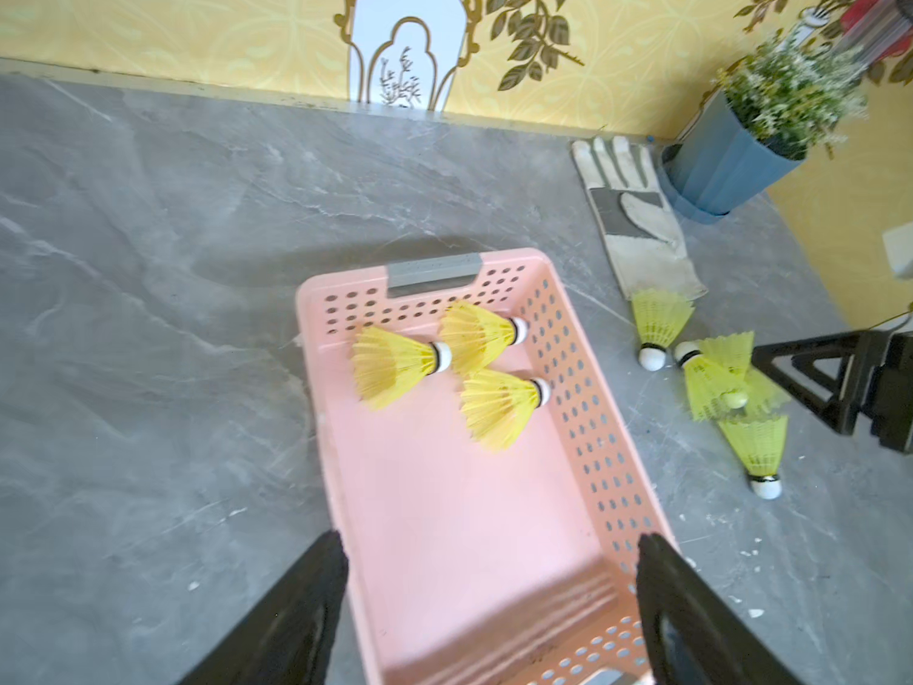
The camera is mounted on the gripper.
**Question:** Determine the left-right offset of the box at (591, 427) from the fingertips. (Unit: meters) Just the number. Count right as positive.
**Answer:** 0.091

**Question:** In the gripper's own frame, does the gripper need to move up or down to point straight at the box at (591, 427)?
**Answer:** down

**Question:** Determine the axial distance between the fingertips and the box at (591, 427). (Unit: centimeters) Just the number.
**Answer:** 20.6

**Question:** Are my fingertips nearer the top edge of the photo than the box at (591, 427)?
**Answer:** no

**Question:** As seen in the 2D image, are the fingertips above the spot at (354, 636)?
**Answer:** yes

